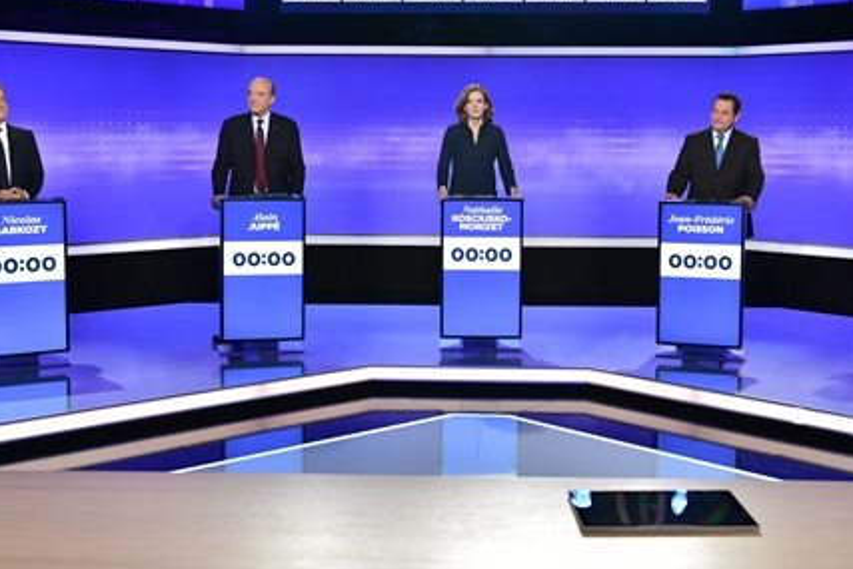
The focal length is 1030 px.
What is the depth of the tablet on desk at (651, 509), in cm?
153.7
